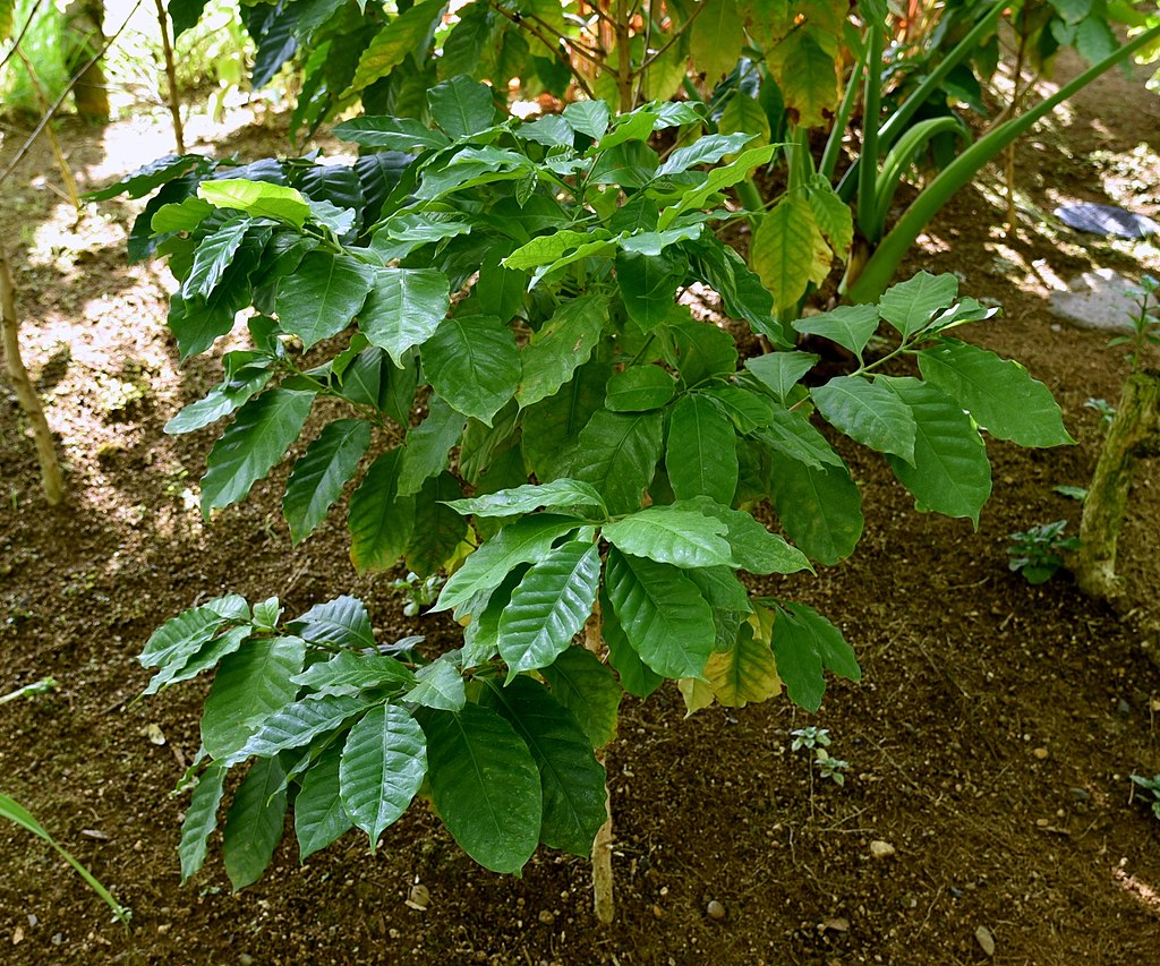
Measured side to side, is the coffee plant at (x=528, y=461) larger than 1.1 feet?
yes

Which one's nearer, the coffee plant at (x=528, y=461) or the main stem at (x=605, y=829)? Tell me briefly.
The coffee plant, I think.

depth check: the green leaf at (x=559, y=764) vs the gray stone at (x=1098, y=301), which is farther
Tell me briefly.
The gray stone, it's more distant.

